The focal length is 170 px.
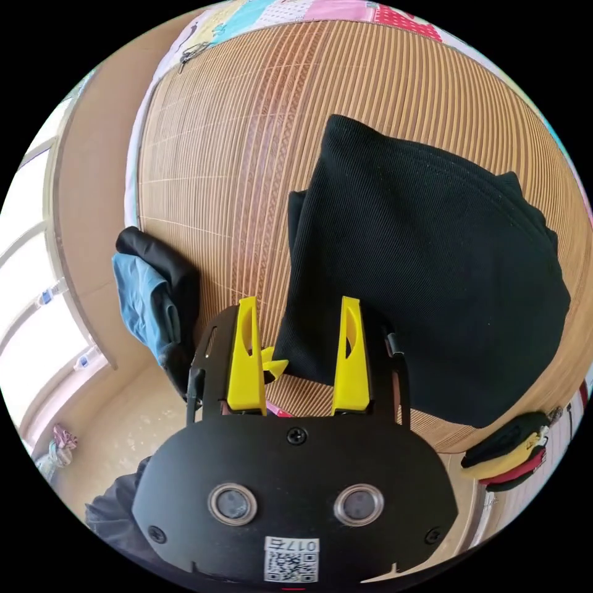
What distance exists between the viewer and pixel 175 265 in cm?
31.7

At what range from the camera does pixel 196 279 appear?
0.330m

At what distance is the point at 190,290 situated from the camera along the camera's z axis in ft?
1.076
